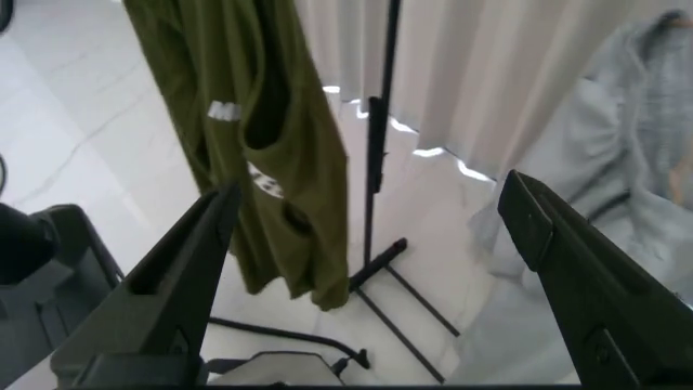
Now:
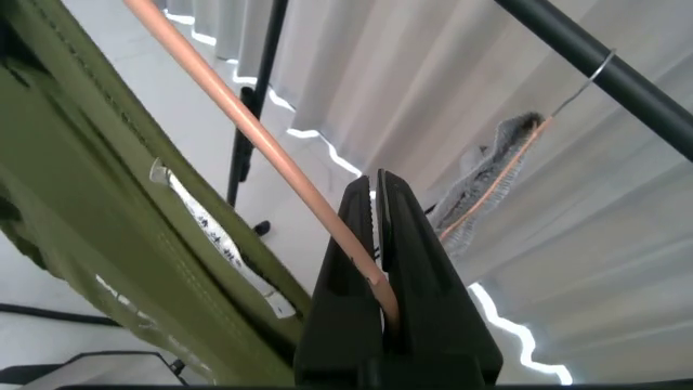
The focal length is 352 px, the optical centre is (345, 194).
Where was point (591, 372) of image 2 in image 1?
out of view
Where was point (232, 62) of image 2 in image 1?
[355, 102]
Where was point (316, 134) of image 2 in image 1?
[442, 151]
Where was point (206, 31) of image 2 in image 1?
[332, 83]
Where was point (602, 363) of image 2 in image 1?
out of view
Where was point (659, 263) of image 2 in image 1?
out of view
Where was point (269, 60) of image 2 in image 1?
[389, 66]
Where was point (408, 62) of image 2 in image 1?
[530, 52]
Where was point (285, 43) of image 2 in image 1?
[400, 72]
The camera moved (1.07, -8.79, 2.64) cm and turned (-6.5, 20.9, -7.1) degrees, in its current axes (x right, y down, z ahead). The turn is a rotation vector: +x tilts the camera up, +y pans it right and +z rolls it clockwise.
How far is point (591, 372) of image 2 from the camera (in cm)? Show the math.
Same point in image 1: out of view, so can't triangulate
Estimated depth ≈ 132.1 cm
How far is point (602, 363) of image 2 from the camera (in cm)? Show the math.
Same point in image 1: out of view, so can't triangulate
Estimated depth ≈ 126.7 cm
